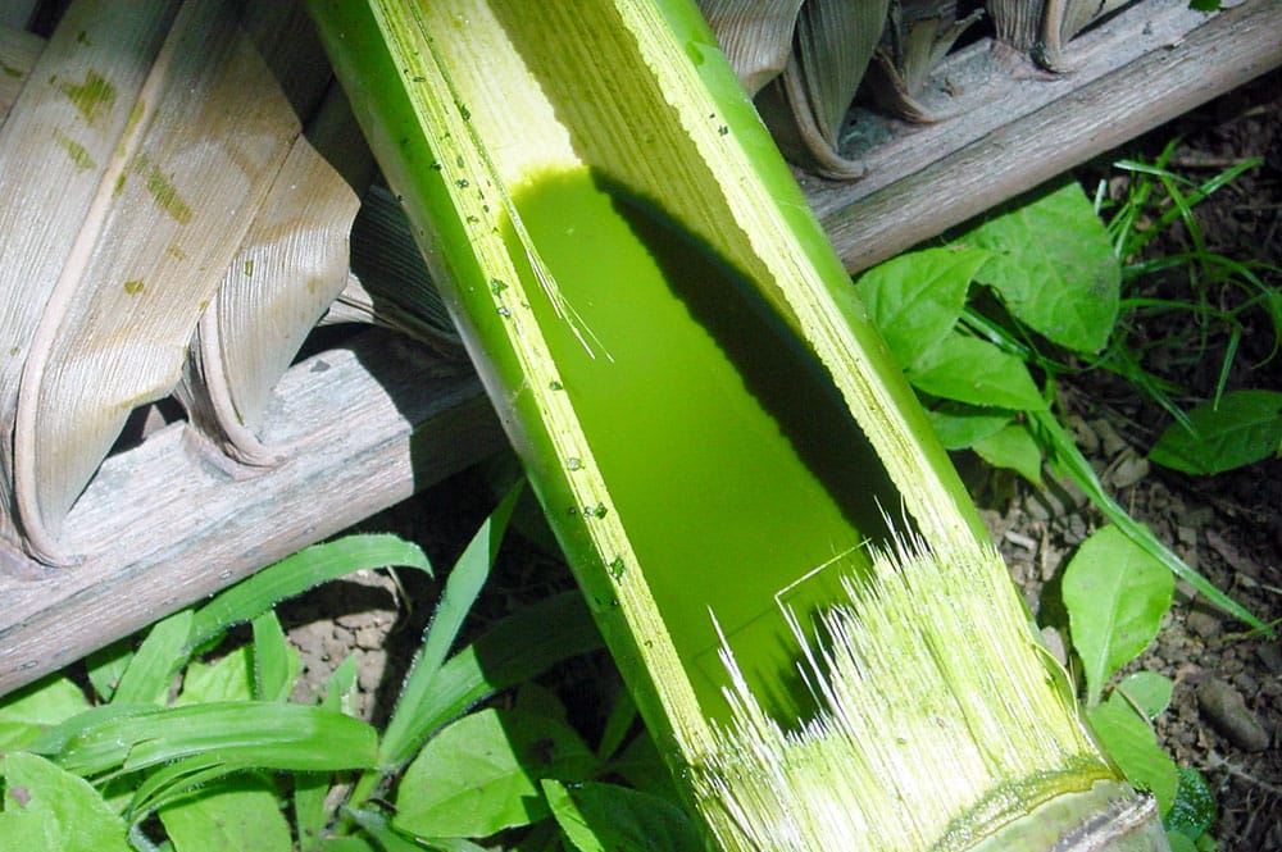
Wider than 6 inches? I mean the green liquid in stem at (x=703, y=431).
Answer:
no
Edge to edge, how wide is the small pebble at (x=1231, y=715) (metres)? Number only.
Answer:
0.011
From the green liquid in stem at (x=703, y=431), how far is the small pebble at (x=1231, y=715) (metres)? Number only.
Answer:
0.183
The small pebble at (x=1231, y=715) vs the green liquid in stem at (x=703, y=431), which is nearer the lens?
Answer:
green liquid in stem
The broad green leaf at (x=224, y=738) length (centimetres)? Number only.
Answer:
8.0
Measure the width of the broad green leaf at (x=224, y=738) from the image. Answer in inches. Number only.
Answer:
0.6
